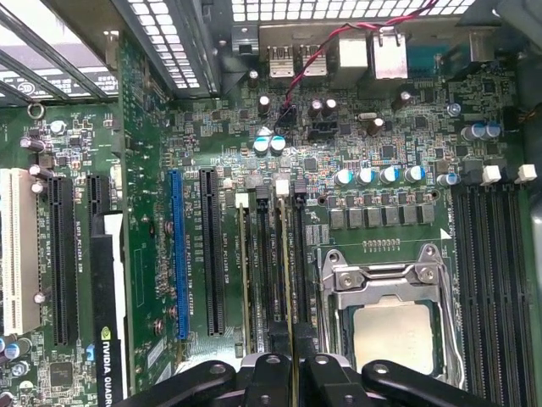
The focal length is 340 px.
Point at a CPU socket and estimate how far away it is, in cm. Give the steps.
Position in the image: (394, 315)
Opposite edges: (319, 322), (454, 315)
Size in pixels = sqrt((454 - 319)^2 + (322 - 315)^2) = 135 px
Real size ≈ 7.6 cm
Depth = focal length * real size / size in pixels = 340 * 7.6 / 135 = 19.1 cm
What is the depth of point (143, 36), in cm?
12.7
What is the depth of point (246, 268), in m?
0.183
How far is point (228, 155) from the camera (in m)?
0.191
